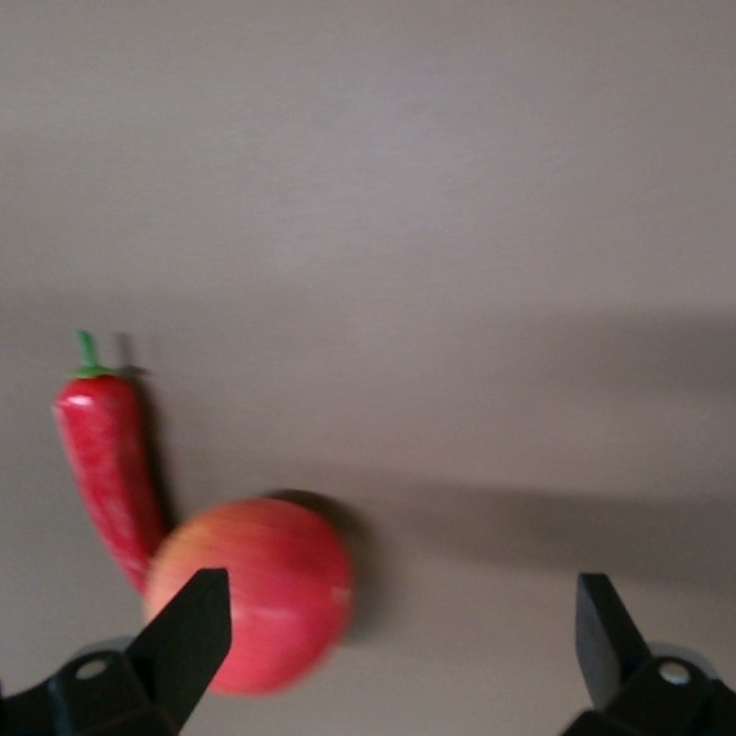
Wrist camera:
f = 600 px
Query: Would moving the gripper left in the camera's view bring it closer to the apple?
Result: Yes
Query: If a horizontal line swept up the image from its bottom edge, which would it touch first, the apple or the chili at pixel [108, 462]?
Result: The apple
Query: If the apple shifted slightly left in the frame, would the horizontal distance between the apple and the chili at pixel [108, 462] shrink?
Result: Yes
Query: For someone looking through this camera's viewfinder, is the chili at pixel [108, 462] on their right or left?
Result: Left
